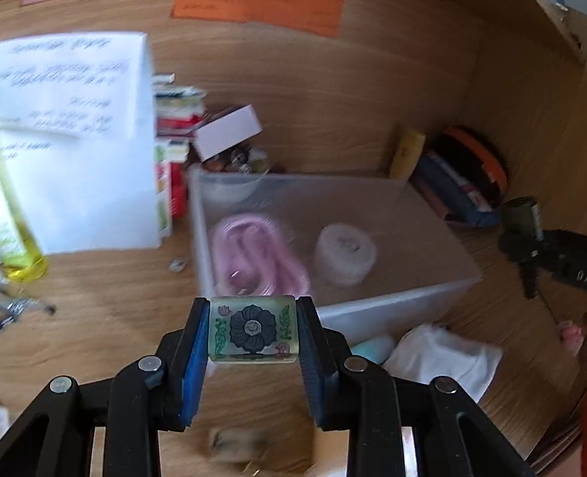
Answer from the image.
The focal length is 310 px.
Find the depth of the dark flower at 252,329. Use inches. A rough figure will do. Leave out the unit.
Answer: 4
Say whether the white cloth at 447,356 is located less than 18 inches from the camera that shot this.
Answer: yes
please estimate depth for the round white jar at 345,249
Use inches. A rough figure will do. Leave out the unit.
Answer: 12
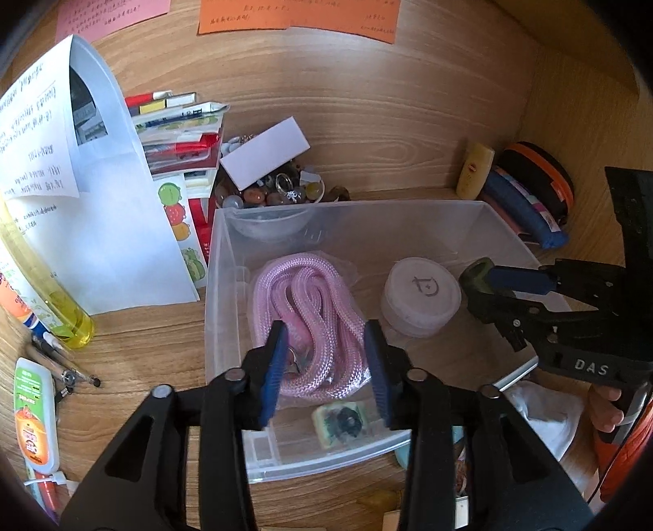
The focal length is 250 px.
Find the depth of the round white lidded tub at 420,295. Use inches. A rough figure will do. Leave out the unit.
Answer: 7
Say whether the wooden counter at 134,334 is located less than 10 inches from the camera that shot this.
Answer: yes
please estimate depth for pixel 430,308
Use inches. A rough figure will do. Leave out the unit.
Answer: 7
